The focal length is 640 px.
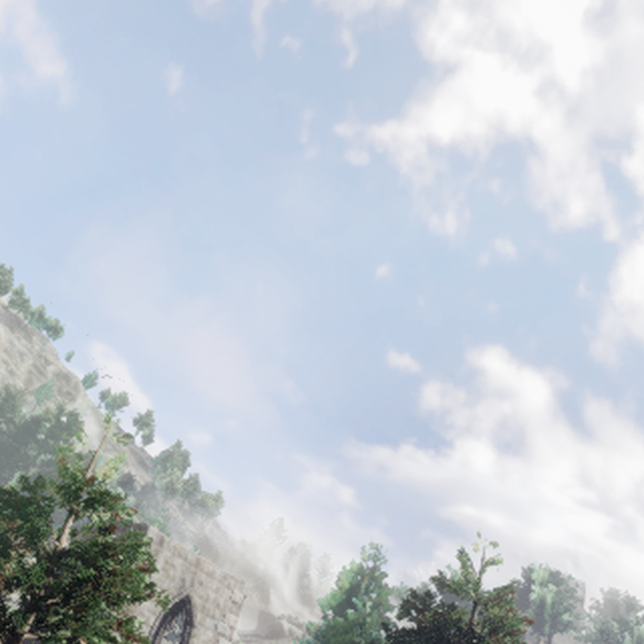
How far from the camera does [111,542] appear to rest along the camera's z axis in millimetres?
11410

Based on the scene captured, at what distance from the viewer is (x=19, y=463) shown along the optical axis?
5493 centimetres

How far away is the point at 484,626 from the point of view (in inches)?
820

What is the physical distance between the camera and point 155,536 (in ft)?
80.8

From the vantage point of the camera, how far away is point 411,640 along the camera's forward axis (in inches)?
796

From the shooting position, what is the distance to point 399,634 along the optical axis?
67.5 feet

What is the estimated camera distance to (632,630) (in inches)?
3171

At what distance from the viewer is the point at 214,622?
1042 inches
